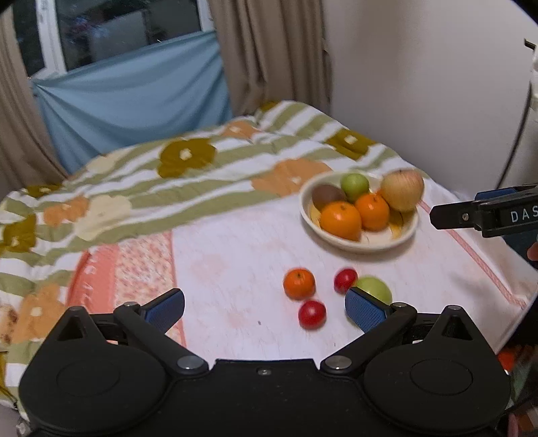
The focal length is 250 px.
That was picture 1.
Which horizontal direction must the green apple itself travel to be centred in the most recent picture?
left
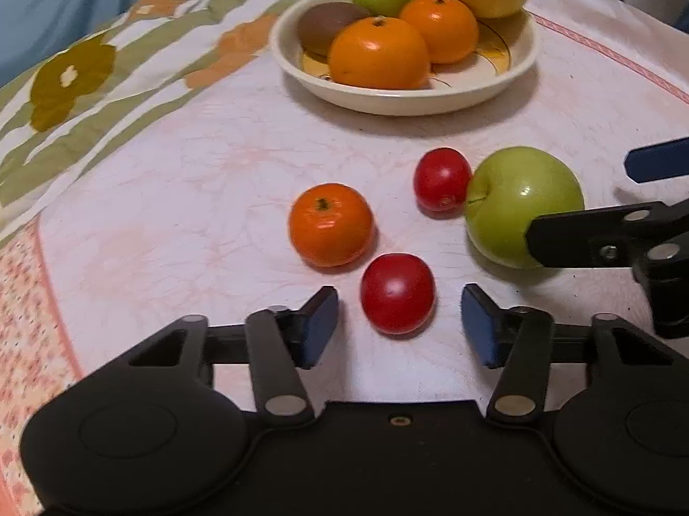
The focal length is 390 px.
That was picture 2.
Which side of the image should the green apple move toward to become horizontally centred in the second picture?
left
